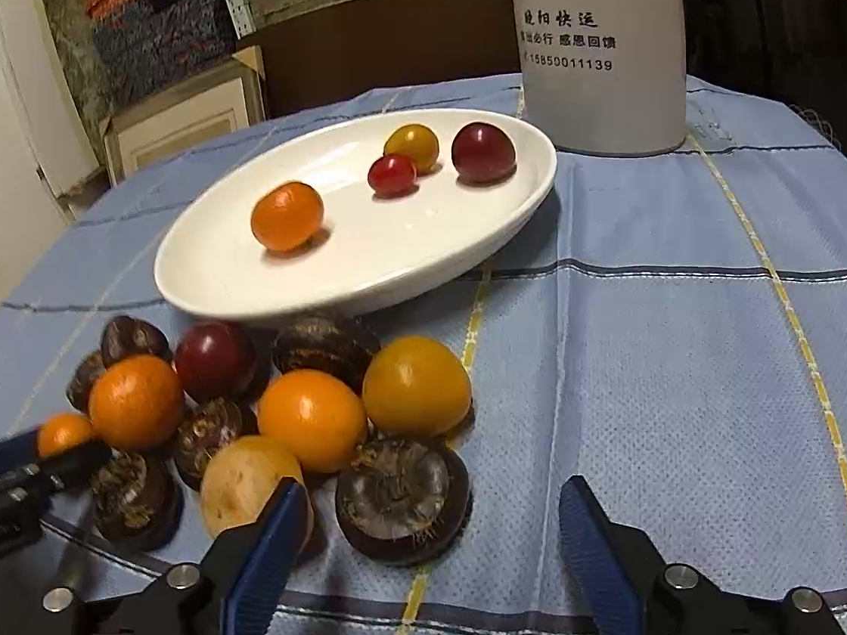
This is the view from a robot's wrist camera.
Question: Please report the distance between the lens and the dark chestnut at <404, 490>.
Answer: approx. 13.4 cm

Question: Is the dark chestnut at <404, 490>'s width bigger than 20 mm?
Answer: yes

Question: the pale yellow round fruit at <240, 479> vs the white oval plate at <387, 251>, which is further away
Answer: the white oval plate

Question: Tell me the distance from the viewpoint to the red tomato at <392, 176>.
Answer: approx. 28.1 cm

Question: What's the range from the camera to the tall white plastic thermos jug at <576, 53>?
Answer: approx. 26.1 cm

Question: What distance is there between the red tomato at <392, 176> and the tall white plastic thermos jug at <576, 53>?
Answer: approx. 16.1 cm

